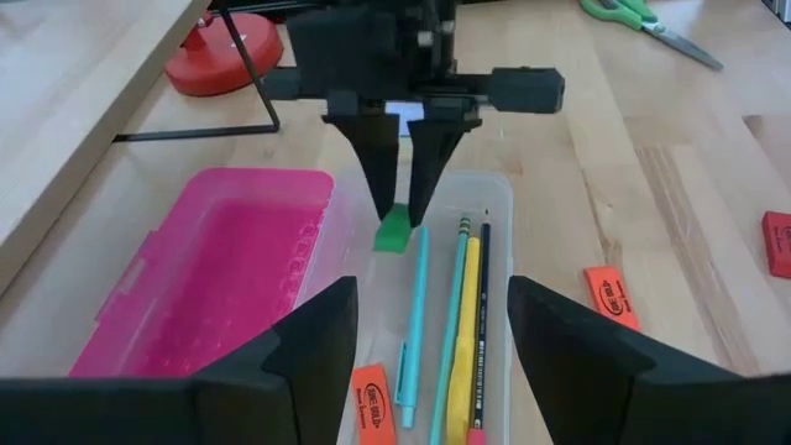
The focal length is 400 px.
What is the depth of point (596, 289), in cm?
25.7
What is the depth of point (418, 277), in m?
0.278
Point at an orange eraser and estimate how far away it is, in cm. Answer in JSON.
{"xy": [368, 381], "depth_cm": 23.6}
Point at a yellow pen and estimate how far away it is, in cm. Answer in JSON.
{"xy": [460, 391], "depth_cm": 22.5}
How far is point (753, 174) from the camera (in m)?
0.301
